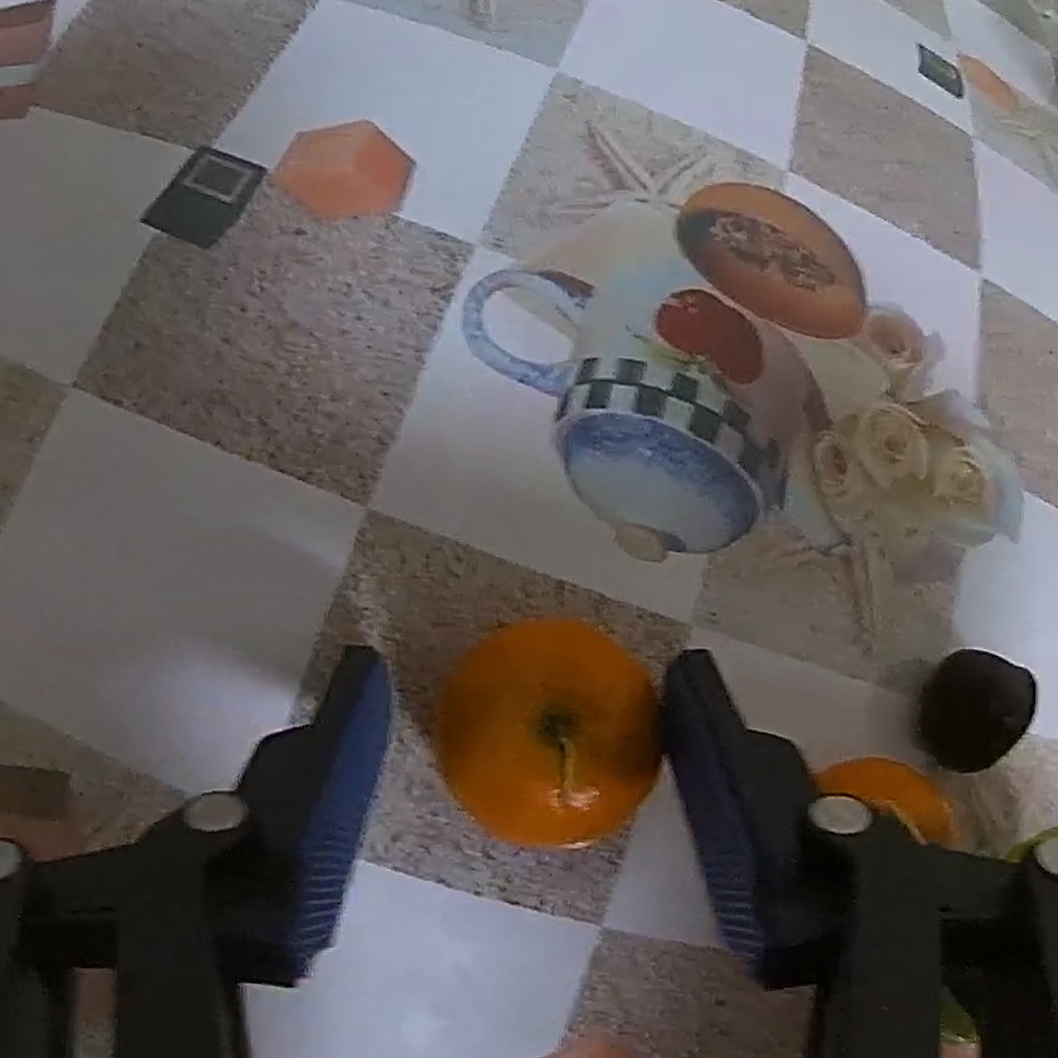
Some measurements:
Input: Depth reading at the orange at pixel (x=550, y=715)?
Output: approximately 10.8 centimeters
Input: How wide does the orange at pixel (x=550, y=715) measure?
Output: approximately 3.4 centimeters
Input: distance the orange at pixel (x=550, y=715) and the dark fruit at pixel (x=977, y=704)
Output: approximately 9.4 centimeters
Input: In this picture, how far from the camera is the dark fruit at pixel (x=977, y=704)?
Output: approximately 13.3 centimeters
